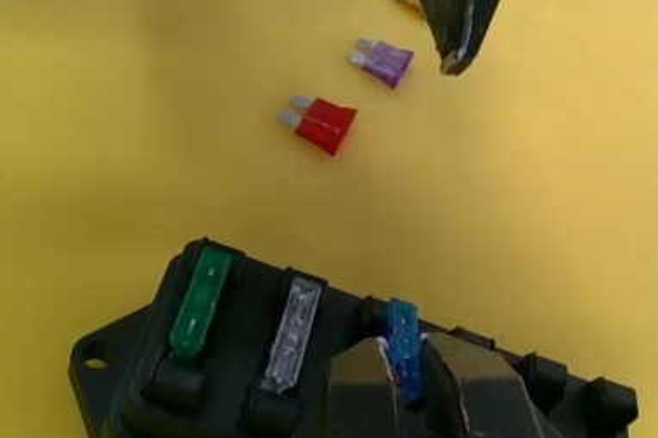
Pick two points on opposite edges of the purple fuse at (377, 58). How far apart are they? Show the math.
Actual span ≈ 1.9 cm
Endpoints: (354, 46), (405, 72)
Apparent span = √((405 - 354)² + (72 - 46)²) = 57 px
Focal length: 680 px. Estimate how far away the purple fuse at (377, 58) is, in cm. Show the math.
Depth = focal length × actual span / apparent span = 680 × 1.9 / 57 = 22.7 cm
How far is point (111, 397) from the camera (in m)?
0.12
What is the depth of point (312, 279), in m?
0.13
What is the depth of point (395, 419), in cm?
7.1
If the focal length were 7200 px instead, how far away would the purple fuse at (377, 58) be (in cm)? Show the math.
Depth = focal length × actual span / apparent span = 7200 × 1.9 / 57 = 240.0 cm
